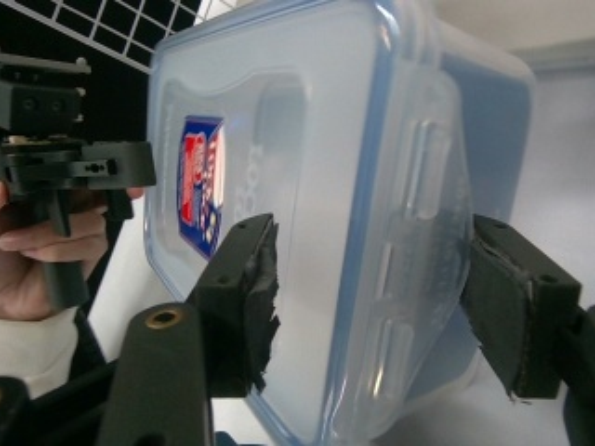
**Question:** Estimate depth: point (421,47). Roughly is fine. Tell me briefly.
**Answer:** The depth of point (421,47) is 7cm.

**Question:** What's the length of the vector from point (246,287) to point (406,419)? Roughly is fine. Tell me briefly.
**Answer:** Point (246,287) and point (406,419) are 12cm apart.

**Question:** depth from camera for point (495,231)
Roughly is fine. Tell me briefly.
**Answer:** Point (495,231) has a depth from the camera of 9cm.

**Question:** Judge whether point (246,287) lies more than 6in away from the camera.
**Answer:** no

